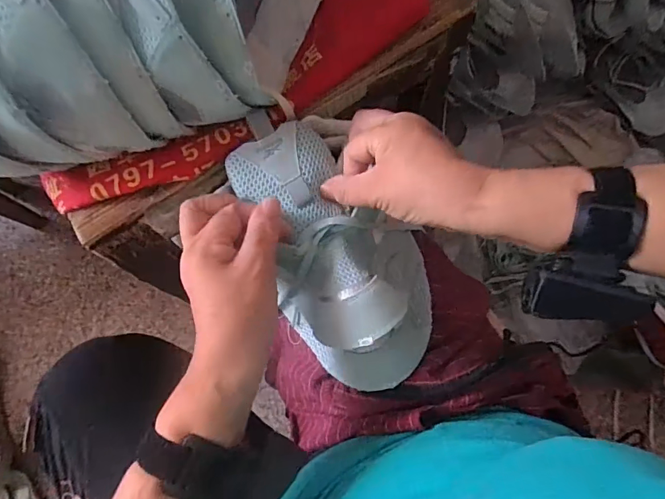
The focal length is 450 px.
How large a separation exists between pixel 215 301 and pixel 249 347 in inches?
1.44

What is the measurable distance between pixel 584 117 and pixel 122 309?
94.1cm

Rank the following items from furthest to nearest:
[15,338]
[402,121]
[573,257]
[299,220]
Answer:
[15,338]
[299,220]
[402,121]
[573,257]

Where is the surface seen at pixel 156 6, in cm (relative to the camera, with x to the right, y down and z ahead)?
(-10.7, -14.8, 27.4)

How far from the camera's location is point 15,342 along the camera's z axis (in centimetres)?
80.0

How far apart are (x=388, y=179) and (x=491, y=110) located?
543 mm

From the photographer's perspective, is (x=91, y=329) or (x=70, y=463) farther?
(x=91, y=329)

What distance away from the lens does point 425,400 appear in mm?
341

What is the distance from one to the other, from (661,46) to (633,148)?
169 millimetres

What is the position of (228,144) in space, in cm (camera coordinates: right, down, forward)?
(-8.9, -8.9, 38.3)

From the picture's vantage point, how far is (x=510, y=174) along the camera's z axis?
0.282 metres

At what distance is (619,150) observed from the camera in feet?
2.733

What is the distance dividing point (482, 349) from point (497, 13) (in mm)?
467

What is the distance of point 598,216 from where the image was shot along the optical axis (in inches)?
10.27

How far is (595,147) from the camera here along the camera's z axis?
848 millimetres

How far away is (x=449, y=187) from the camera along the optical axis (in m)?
0.290

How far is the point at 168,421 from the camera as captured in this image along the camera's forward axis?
277 millimetres

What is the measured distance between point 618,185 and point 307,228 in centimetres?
20.6

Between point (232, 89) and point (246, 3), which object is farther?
point (246, 3)

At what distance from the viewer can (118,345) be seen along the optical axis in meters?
0.426

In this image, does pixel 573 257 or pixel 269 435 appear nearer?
pixel 573 257

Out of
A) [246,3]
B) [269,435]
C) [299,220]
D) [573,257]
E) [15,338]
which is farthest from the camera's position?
[15,338]

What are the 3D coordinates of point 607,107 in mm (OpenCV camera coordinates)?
(512, -265, 842)
